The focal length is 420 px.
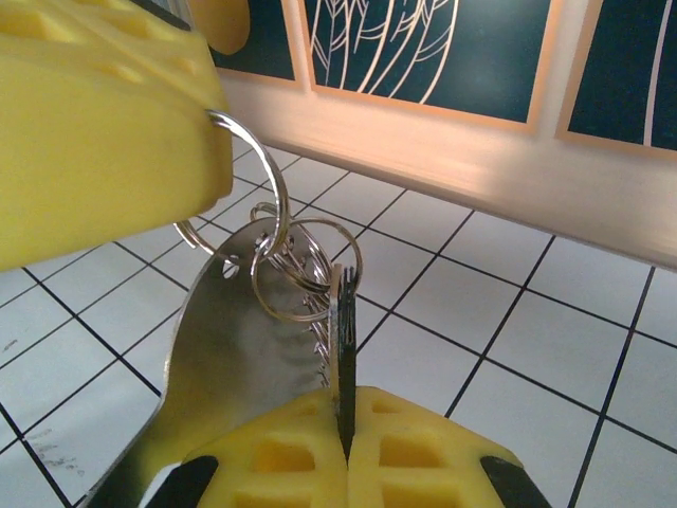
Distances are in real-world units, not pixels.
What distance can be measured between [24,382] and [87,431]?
0.107 m

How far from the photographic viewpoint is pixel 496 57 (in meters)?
0.440

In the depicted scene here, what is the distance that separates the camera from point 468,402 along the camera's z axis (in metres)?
0.350

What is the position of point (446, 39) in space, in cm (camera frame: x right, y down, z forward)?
(12.1, -24.2, 46.0)

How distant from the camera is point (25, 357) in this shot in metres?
0.440

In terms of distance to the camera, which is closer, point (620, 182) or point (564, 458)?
point (564, 458)

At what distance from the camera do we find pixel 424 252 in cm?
49.0

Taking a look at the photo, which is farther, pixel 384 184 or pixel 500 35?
pixel 384 184

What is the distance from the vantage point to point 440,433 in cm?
7.0

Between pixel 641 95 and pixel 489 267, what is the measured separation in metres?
0.211

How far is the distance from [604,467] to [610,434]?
0.028 m

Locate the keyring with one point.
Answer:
(266, 175)

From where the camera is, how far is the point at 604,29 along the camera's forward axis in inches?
14.55

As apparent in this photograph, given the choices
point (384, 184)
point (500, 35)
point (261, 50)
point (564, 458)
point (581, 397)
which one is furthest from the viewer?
point (261, 50)

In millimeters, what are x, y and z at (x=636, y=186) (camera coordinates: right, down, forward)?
(308, -74, 428)

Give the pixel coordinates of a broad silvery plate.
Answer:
(234,339)

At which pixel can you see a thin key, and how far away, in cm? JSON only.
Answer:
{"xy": [343, 339], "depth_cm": 7.5}

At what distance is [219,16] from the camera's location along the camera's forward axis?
65.8 cm

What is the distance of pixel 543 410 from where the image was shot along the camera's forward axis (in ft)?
1.107
